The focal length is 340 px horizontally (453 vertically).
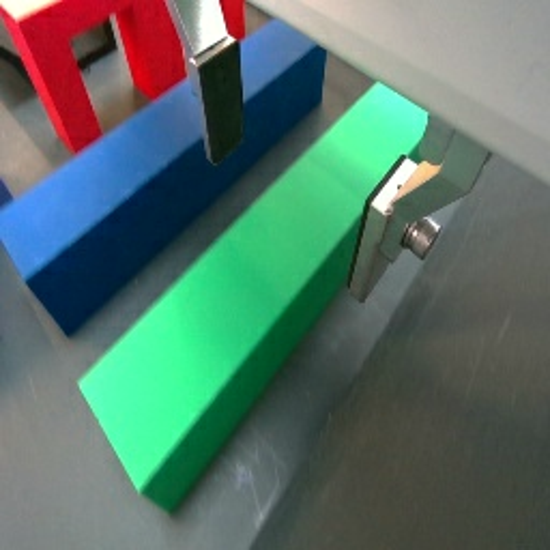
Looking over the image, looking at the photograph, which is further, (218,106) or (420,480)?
(218,106)

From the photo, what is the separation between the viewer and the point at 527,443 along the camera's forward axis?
0.08 metres

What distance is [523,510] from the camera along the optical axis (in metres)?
0.07

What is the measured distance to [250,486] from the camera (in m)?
0.13

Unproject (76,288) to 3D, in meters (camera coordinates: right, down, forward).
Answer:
(-0.088, 0.005, 0.152)

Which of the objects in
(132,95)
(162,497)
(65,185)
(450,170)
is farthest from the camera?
(132,95)

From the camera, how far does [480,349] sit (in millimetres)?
110

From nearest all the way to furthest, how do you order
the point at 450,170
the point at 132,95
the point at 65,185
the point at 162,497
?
the point at 450,170, the point at 162,497, the point at 65,185, the point at 132,95

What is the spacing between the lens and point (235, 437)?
140mm

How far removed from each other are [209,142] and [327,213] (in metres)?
0.06

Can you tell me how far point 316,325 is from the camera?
0.16 metres

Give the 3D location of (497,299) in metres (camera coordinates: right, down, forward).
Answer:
(0.082, 0.007, 0.120)

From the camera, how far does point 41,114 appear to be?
0.24 metres

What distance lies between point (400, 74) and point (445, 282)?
3.90 inches

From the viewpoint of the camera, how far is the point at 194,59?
0.15 meters

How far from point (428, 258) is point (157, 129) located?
0.15 m

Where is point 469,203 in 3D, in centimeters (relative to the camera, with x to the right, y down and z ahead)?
(10.6, -2.9, 17.7)

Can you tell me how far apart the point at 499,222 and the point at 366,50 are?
116mm

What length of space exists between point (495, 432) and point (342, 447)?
0.05m

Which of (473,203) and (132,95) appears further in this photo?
(132,95)

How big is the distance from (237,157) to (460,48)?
0.15 metres

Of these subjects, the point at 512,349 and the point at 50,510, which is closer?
the point at 512,349

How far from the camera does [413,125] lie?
0.566 ft
